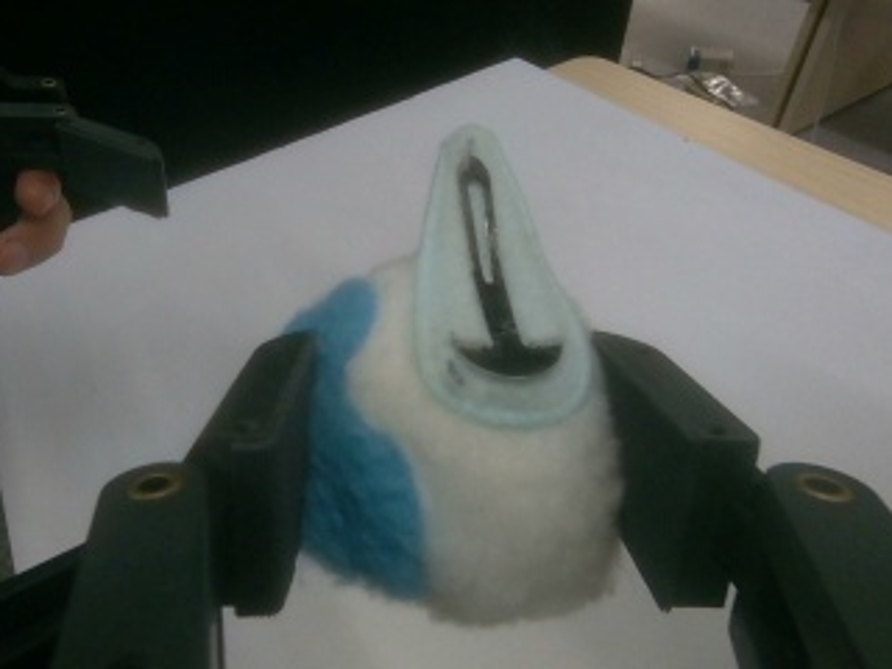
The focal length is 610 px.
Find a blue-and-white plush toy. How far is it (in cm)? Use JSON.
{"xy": [461, 505], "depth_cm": 6.8}
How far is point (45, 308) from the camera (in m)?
0.39
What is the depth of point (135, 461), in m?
0.30
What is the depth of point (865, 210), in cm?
40.8
